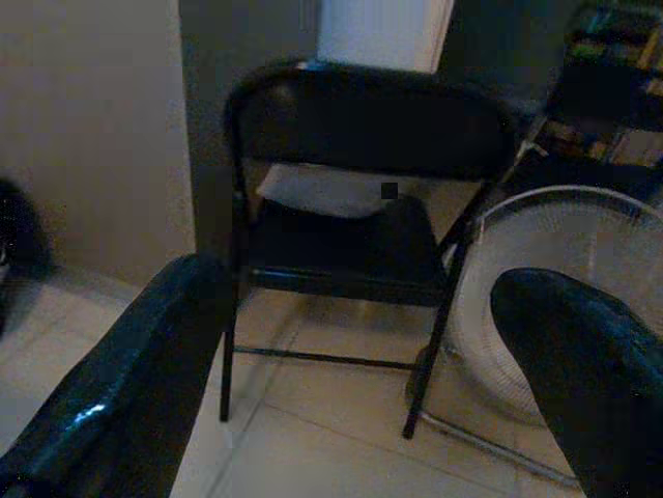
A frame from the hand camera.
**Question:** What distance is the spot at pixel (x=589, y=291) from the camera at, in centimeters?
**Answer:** 8.3 cm

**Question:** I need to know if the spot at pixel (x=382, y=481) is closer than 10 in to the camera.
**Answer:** no

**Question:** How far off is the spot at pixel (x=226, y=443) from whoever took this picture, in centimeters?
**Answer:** 78.9 cm

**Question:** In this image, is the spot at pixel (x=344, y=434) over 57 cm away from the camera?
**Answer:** yes

